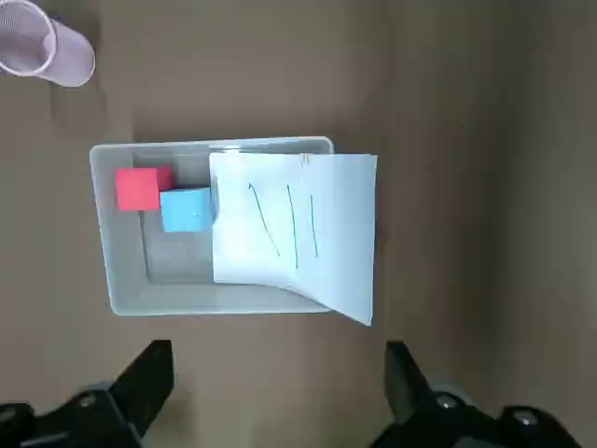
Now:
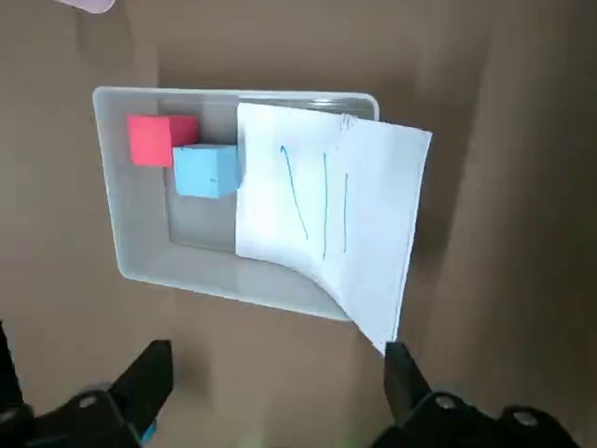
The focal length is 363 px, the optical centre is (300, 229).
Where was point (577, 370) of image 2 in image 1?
[487, 321]
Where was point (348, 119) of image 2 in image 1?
[307, 156]
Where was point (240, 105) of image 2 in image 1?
[211, 154]
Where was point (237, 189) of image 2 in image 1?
[212, 224]
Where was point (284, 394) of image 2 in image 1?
[268, 406]
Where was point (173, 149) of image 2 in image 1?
[160, 194]
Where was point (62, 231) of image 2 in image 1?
[22, 292]
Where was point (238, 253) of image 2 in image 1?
[215, 279]
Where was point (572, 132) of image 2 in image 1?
[450, 154]
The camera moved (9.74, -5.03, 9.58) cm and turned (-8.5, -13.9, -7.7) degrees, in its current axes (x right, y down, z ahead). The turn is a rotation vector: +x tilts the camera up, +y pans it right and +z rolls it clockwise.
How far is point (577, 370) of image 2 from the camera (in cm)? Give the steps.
In image 1: (487, 321)
Lens distortion: small
With the camera's turn undone = (487, 321) rotated by (8.5, 13.9, 7.7) degrees = (594, 310)
Shift in y = 310 - 370 = -60 px
Pixels from centre = 310 - 229 = 81 px
Depth = (focal length × move down - pixels from centre × move ahead) / shift = (363 × (-5.03) - 81 × 9.58) / (-60) = (-1825.89 - 775.98) / (-60) = -2601.87 / (-60) = 43.4 cm
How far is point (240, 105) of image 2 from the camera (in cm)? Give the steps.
In image 1: (211, 154)
Lens distortion: small
With the camera's turn undone = (211, 154) rotated by (8.5, 13.9, 7.7) degrees = (313, 93)
Shift in x = 313 - 240 = 73 px
Pixels from centre = 313 - 300 = 13 px
Depth = (focal length × move right - pixels from centre × move ahead) / shift = (363 × 9.74 - 13 × 9.58) / 73 = (3535.62 - 124.54) / 73 = 3411.08 / 73 = 46.7 cm
